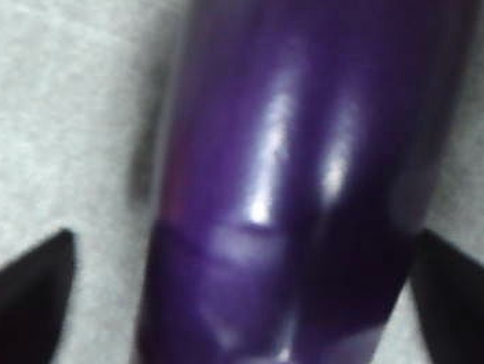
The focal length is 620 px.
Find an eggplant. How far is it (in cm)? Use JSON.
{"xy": [325, 112], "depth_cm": 8.1}
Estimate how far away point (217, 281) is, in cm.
8.6
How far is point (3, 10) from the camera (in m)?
0.136
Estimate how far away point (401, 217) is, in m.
0.090
